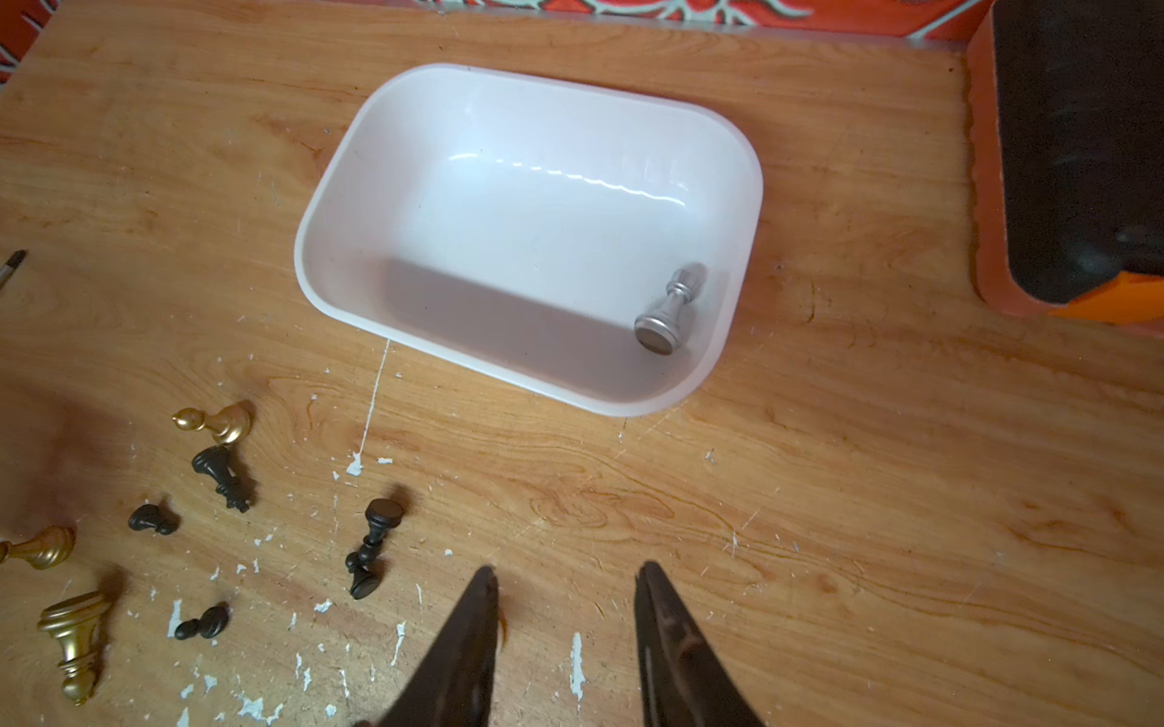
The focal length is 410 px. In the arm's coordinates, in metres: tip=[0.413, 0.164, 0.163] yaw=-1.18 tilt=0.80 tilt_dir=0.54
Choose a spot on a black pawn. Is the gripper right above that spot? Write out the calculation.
Black pawn: pixel (147, 518)
Spot straight below the gripper: (609, 538)
Offset right in the image ≈ -0.303 m
Offset up in the image ≈ 0.004 m
Image right, in the arm's axes = (cos(yaw), sin(yaw)) = (cos(-1.18), sin(-1.18)) = (0.381, -0.925)
Image up, in the arm's axes = (-sin(yaw), cos(yaw)) = (0.925, 0.381)
Move = offset right * image right + offset up * image up = -0.303 * (0.381, -0.925) + 0.004 * (0.925, 0.381) = (-0.112, 0.282) m
Target = tip + move = (0.413, 0.164) + (-0.112, 0.282) = (0.301, 0.446) m
Distance to move = sqrt((-0.112)^2 + 0.282^2) = 0.303 m
Lined up (within 0.02 m)? 0.303 >= 0.02, so no
